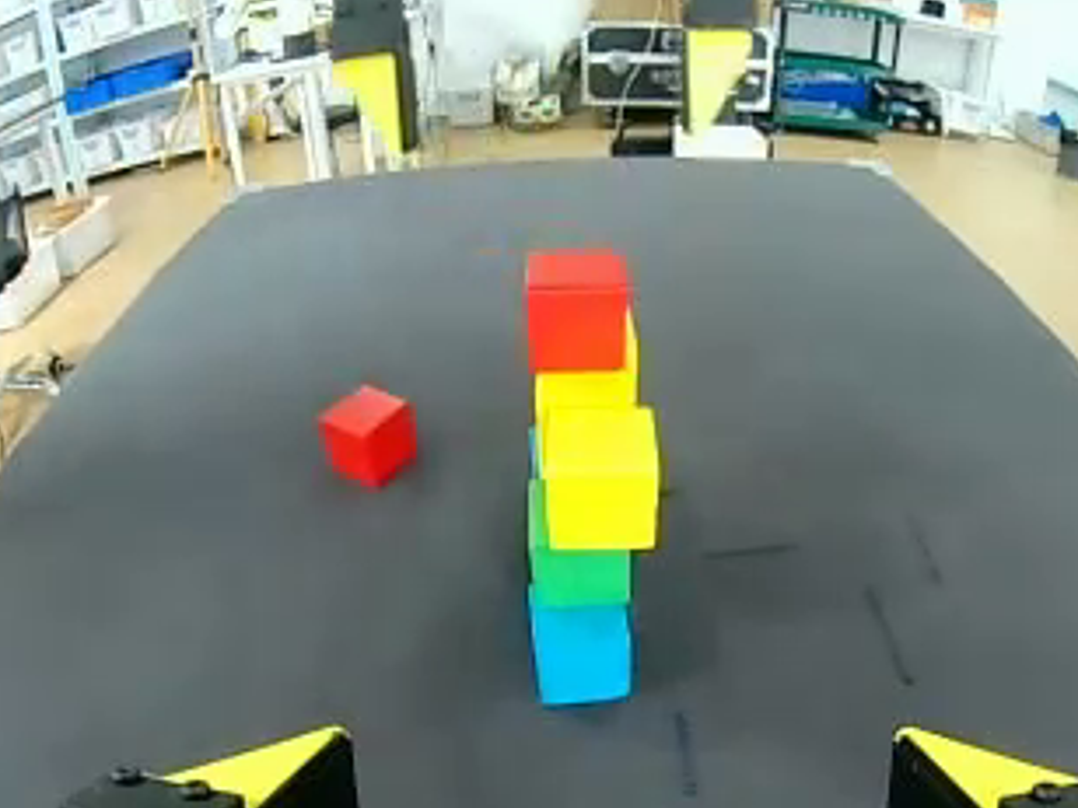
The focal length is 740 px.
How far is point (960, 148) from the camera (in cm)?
370.7
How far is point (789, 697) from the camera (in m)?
0.24
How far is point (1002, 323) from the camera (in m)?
0.46
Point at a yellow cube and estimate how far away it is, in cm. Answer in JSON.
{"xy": [600, 452], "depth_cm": 20.1}
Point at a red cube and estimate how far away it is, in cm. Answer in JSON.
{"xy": [365, 428], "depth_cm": 30.5}
